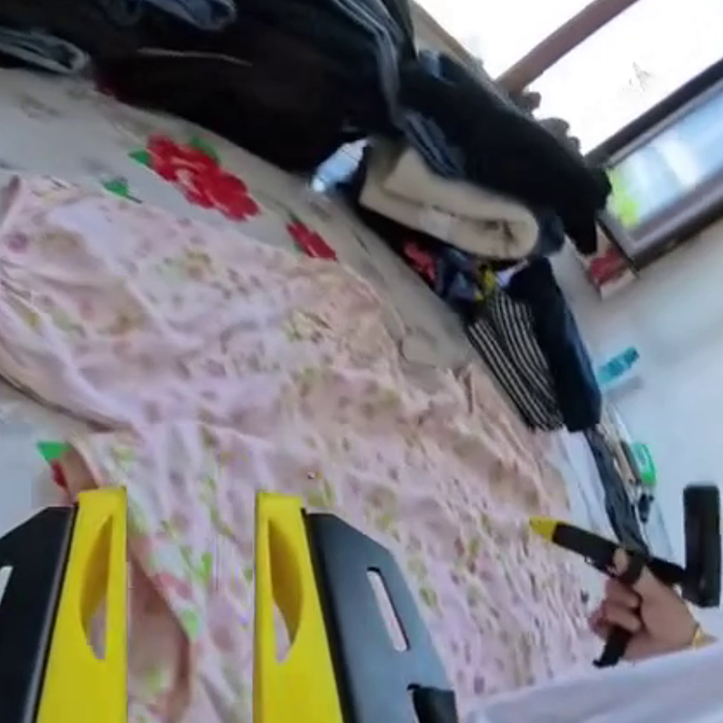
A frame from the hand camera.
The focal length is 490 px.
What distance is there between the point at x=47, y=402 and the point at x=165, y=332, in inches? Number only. 4.9
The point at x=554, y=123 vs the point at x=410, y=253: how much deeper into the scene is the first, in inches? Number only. 55.8
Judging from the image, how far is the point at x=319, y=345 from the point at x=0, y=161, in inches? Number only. 14.0
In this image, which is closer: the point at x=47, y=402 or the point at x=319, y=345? point at x=47, y=402
